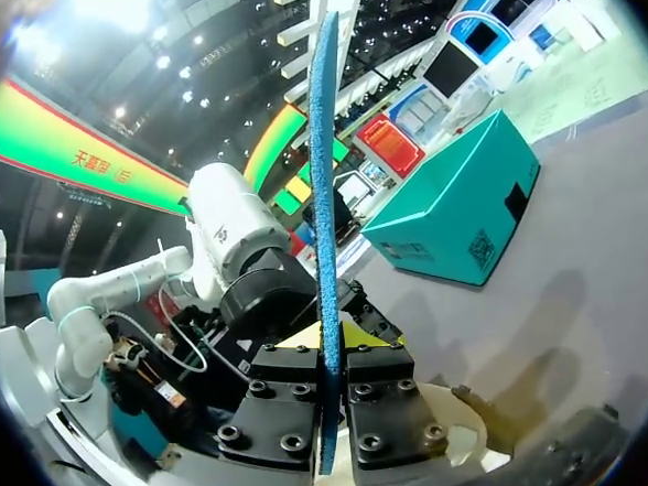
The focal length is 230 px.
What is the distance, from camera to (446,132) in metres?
5.796

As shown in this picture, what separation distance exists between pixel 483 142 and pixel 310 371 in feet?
1.241

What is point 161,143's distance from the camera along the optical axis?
4648mm

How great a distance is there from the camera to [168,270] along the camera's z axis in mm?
554

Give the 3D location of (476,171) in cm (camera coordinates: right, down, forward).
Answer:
(21.8, -10.2, 27.2)

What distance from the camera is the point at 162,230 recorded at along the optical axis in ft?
19.987

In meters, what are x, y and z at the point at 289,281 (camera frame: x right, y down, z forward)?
(-0.030, 0.033, 0.198)

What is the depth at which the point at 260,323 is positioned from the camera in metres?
0.185

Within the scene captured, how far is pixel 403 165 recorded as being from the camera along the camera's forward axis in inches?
276.14

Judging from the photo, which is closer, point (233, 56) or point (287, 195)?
point (233, 56)

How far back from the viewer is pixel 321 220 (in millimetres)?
79

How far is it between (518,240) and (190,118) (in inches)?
263.63

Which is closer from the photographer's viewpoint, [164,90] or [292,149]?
[164,90]

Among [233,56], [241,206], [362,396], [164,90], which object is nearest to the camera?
[362,396]

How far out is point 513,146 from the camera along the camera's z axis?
28.3cm

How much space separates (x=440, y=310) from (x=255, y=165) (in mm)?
7632

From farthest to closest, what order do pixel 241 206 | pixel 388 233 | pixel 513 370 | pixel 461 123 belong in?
pixel 461 123, pixel 388 233, pixel 241 206, pixel 513 370

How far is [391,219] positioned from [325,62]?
0.601 m

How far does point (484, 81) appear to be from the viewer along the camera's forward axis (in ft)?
12.968

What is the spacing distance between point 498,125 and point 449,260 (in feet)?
0.850

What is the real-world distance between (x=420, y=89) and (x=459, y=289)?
8.337 meters

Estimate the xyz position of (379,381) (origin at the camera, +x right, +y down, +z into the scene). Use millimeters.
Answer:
(20, 50, 72)

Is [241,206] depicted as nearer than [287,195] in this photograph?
Yes
